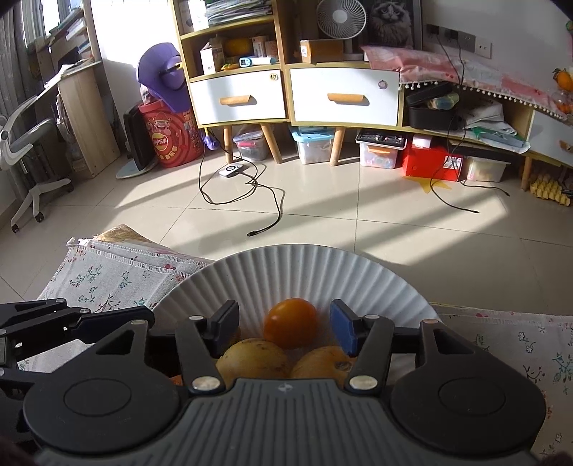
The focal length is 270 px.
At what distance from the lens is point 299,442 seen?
3.7 centimetres

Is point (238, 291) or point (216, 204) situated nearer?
point (238, 291)

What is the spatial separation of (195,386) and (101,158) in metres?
1.83

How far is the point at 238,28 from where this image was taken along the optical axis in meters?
0.77

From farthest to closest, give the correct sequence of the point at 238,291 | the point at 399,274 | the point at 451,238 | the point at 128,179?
the point at 128,179, the point at 451,238, the point at 399,274, the point at 238,291

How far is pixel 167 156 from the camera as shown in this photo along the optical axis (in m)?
1.13

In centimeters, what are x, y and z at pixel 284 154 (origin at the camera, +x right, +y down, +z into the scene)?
(-0.1, -37.0, 106.6)

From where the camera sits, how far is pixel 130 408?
0.04m

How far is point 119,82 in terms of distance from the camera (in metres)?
1.14

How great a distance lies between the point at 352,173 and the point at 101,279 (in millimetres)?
892

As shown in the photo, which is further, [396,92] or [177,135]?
[177,135]

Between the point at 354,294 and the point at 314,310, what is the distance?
31 mm

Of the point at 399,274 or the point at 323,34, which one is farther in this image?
the point at 323,34

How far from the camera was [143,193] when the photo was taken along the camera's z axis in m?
1.04

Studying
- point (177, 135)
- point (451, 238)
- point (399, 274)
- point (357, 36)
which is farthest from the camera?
point (177, 135)

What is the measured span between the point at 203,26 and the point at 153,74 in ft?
0.97

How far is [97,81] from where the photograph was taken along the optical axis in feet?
3.71

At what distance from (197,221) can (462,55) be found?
1136 millimetres

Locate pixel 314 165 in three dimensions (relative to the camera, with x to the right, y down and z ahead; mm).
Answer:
(119, -309, 1017)

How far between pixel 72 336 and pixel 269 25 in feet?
3.58

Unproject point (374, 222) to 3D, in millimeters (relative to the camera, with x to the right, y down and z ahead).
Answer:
(264, -62, 753)

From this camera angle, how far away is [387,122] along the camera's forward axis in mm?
789

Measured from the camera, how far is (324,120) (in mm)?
845
